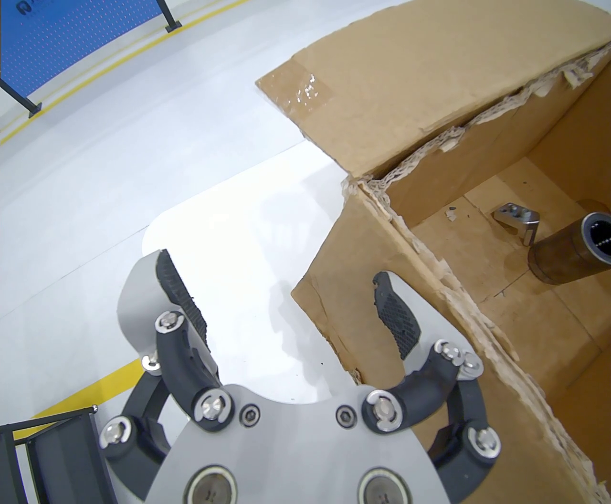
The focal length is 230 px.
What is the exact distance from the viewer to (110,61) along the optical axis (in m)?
1.768

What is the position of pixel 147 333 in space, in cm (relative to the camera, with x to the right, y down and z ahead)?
(-5.7, 3.0, 8.6)

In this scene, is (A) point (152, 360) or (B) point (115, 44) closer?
(A) point (152, 360)

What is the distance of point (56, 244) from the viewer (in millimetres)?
1184

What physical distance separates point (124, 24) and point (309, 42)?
1.586m

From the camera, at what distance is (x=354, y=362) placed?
204mm

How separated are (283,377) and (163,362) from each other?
0.189m

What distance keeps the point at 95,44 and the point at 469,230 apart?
291.3 centimetres

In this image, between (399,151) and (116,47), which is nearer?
(399,151)

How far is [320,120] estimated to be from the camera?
0.453 feet

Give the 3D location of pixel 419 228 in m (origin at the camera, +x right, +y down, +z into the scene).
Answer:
(0.147, -0.034, 0.271)

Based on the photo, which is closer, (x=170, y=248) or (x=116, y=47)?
(x=170, y=248)

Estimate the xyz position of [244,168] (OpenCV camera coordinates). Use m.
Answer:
(-0.266, -0.454, 1.162)

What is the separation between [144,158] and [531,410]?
66.48 inches

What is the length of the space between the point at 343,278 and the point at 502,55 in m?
0.181

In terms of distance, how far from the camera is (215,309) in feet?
0.884

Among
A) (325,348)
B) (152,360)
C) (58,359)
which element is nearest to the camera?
(152,360)

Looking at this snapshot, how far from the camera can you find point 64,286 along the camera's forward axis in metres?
1.080

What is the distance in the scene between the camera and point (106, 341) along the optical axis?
3.113 feet

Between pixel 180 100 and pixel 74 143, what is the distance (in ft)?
2.689

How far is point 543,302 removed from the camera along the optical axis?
0.741 ft

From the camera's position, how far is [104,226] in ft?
3.841

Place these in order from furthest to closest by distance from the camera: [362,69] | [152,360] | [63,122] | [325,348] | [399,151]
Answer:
1. [63,122]
2. [325,348]
3. [362,69]
4. [399,151]
5. [152,360]
